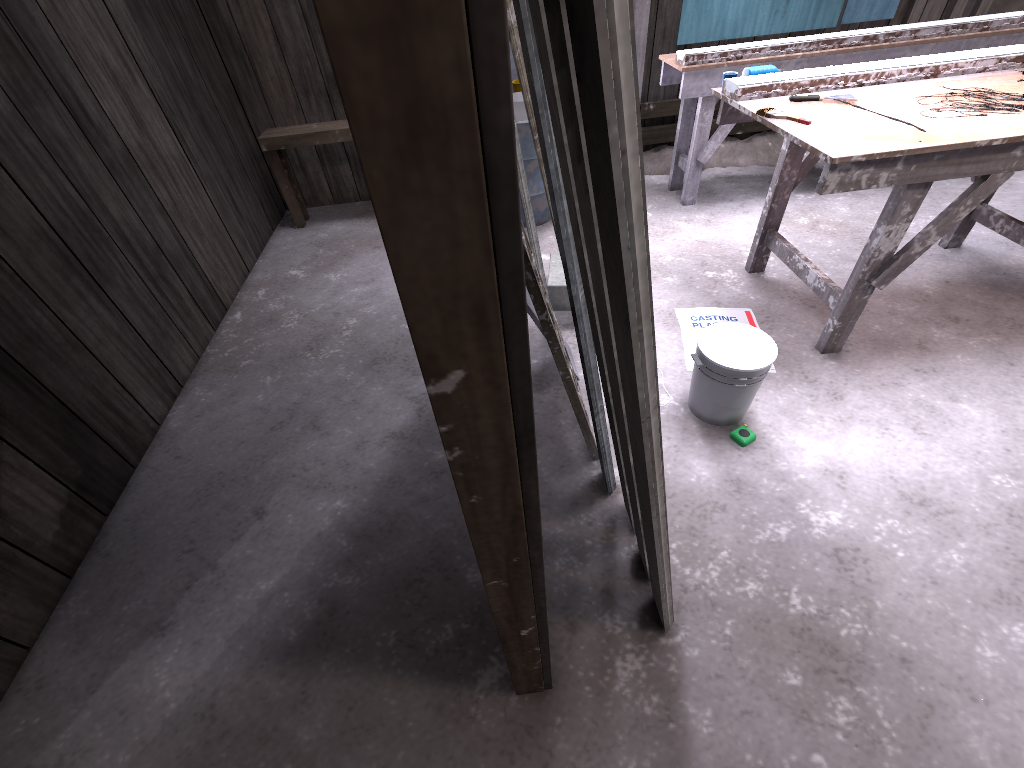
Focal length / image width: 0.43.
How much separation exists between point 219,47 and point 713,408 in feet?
10.702

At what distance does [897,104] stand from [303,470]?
2321 mm

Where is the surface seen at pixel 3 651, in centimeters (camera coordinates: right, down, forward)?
(-132.0, 69.4, 120.3)

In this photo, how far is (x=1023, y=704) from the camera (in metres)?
1.018

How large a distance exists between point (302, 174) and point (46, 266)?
1.994 m

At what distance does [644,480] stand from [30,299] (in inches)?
71.94

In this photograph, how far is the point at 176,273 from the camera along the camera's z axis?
2.061 meters

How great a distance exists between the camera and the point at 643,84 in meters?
2.982

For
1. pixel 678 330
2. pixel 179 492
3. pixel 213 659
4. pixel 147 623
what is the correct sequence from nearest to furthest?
pixel 213 659 < pixel 147 623 < pixel 179 492 < pixel 678 330

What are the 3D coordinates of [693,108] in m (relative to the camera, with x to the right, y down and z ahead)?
(1.056, -1.603, 2.697)

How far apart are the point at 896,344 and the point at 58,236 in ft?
10.017

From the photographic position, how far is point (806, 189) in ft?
9.487

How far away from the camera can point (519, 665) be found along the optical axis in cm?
93.8

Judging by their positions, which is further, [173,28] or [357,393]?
[173,28]

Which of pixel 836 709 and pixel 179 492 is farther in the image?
pixel 179 492

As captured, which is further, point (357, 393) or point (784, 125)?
point (357, 393)

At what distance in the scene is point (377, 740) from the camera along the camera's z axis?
3.487 ft

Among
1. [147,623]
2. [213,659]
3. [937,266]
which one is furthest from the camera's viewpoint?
[937,266]

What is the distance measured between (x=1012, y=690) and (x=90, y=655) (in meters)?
2.262

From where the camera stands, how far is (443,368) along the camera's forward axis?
14.40 inches

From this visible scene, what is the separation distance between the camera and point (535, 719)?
1068 millimetres

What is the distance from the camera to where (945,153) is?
1292 millimetres

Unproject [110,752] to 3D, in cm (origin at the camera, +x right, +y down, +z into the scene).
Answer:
(-94.1, 86.4, 108.6)
